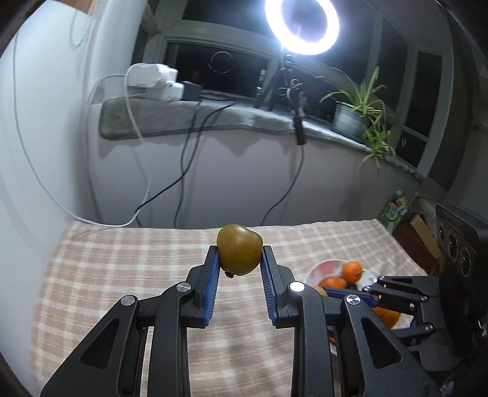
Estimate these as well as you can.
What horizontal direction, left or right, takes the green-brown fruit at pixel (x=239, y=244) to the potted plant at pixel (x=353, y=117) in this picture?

right

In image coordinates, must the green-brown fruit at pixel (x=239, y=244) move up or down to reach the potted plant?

up

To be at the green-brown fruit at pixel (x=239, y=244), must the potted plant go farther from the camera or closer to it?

closer

